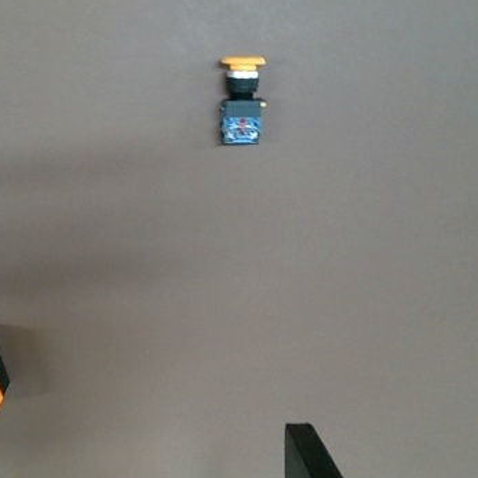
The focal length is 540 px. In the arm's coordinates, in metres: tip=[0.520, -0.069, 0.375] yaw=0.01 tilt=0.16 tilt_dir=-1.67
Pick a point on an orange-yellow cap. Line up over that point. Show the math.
Orange-yellow cap: at (243, 62)
Where the gripper would land: (153, 198)
Gap right in the picture ~ 0.081 m
Gap up in the picture ~ 0.125 m
Picture right, in the arm's axes = (cos(yaw), sin(yaw)) = (cos(0.01), sin(0.01)) = (1.000, 0.010)
Picture up, in the arm's axes = (-sin(yaw), cos(yaw)) = (-0.010, 1.000)
Move = gap right * picture right + gap up * picture up = 0.081 * (1.000, 0.010) + 0.125 * (-0.010, 1.000) = (0.080, 0.126) m
New position = tip + move = (0.520, -0.069) + (0.080, 0.126) = (0.600, 0.057) m
Length of the move = sqrt(0.080**2 + 0.126**2) = 0.149 m
Lined up before moving (within 0.02 m)? 0.149 >= 0.02, so no
